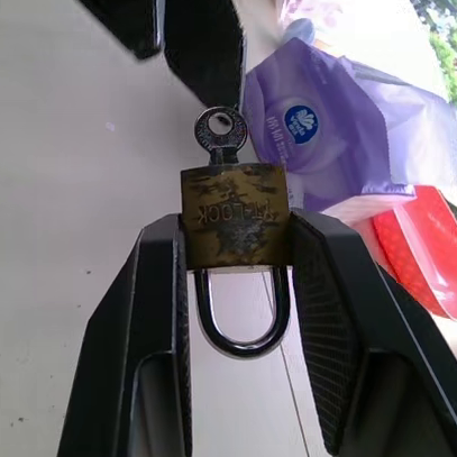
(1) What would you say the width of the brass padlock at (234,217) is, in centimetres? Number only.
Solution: 2.2
